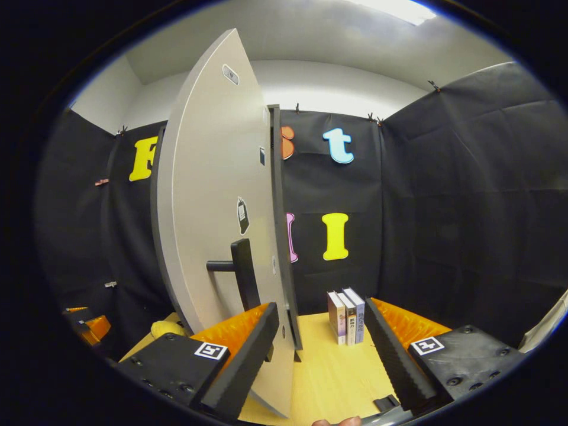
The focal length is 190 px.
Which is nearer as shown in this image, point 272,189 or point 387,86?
point 272,189

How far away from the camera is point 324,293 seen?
106.4 centimetres

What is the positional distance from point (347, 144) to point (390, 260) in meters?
0.887

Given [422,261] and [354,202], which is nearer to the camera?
[422,261]

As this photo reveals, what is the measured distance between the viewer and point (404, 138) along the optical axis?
869mm

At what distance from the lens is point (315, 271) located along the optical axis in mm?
1063

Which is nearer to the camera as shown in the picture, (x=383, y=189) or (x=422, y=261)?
(x=422, y=261)

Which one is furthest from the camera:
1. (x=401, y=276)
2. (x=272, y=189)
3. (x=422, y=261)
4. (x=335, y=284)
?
(x=335, y=284)

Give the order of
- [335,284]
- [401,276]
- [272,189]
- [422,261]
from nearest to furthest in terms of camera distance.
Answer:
[272,189] → [422,261] → [401,276] → [335,284]

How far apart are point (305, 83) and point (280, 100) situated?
11.81 inches

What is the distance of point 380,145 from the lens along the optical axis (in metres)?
1.125

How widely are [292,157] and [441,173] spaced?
2.646 feet

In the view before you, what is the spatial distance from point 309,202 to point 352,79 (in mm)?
1320

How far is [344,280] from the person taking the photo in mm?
1077

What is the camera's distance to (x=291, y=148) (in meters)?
1.058

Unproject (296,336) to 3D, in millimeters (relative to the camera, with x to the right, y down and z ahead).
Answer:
(19, 409, 448)

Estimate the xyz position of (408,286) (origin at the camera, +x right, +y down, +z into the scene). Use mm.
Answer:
(700, 482, 843)

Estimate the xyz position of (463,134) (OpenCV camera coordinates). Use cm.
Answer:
(71.8, -39.1, 45.0)

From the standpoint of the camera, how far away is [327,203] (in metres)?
1.077

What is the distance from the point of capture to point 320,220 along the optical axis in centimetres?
107.1

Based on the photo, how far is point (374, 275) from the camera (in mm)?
1095

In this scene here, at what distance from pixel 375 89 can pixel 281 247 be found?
1.711 m

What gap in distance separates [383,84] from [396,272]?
1.829 m
